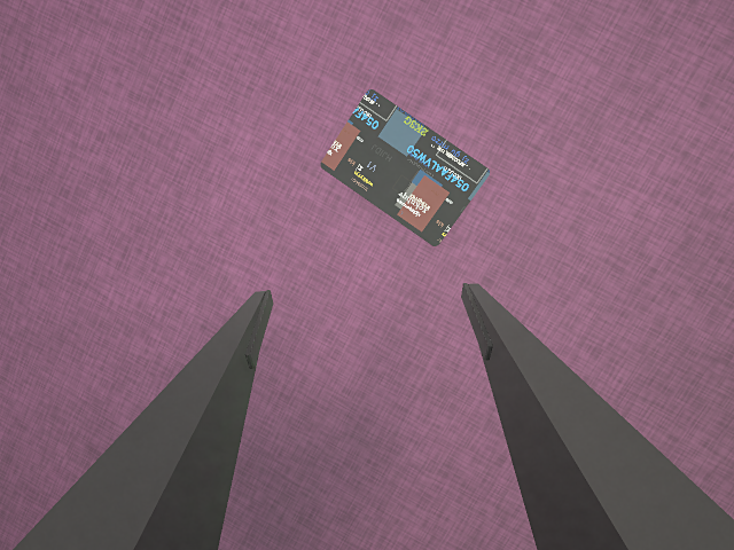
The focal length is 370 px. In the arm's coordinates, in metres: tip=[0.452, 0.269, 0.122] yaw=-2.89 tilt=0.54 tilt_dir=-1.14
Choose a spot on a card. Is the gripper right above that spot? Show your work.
Card: at (404, 167)
Where the gripper would land: (382, 272)
Offset right in the picture ≈ 0.015 m
Offset up in the picture ≈ 0.061 m
Picture right, in the arm's axes = (cos(yaw), sin(yaw)) = (cos(-2.89), sin(-2.89)) = (-0.969, -0.249)
Picture up, in the arm's axes = (-sin(yaw), cos(yaw)) = (0.249, -0.969)
Move = offset right × picture right + offset up × picture up = 0.015 × (-0.969, -0.249) + 0.061 × (0.249, -0.969) = (0.001, -0.063) m
Target = tip + move = (0.452, 0.269) + (0.001, -0.063) = (0.453, 0.206) m
Distance to move = √(0.001² + (-0.063)²) = 0.063 m
Lined up (within 0.02 m)? 0.063 ≥ 0.02, so no
